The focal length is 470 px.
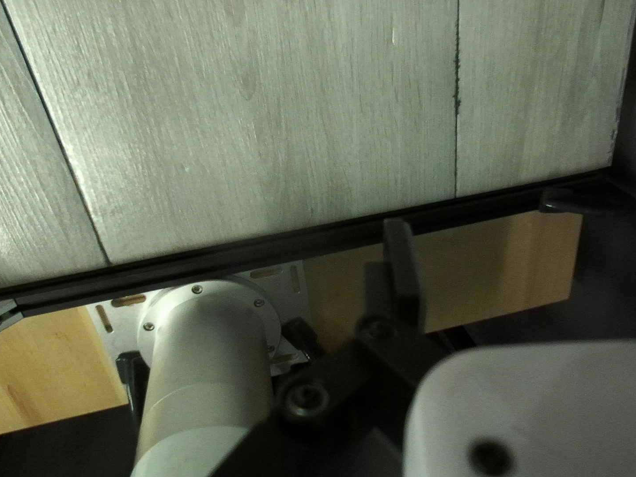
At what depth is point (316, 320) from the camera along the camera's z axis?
1.518ft

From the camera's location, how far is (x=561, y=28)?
366 millimetres

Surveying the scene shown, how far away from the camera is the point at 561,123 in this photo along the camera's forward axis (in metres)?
0.407

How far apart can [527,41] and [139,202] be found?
331 mm

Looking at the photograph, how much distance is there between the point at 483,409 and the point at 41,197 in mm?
377

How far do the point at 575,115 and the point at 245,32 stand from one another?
0.288 meters

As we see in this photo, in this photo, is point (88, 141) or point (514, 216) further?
point (514, 216)

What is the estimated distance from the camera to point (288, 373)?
46.2 centimetres

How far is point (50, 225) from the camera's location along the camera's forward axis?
1.237 feet

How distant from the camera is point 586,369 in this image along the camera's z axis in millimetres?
76

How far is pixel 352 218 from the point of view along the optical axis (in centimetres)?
41.7

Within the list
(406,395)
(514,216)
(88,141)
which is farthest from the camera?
(514,216)

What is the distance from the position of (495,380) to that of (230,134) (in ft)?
1.053

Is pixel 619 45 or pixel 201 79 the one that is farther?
pixel 619 45

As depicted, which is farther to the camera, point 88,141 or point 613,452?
point 88,141

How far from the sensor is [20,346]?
0.425 m

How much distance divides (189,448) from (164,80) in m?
0.243

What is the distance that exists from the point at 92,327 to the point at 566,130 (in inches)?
17.75

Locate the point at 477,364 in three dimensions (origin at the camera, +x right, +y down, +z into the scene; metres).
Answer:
(0.027, 0.021, 0.079)

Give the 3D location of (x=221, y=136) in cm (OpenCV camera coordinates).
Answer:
(-7.3, -7.7, 36.5)

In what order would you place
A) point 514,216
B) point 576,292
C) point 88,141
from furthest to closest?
point 576,292, point 514,216, point 88,141

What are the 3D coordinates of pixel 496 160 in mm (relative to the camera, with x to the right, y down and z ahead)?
(159, -70, 414)

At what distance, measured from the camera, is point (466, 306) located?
49.1 cm
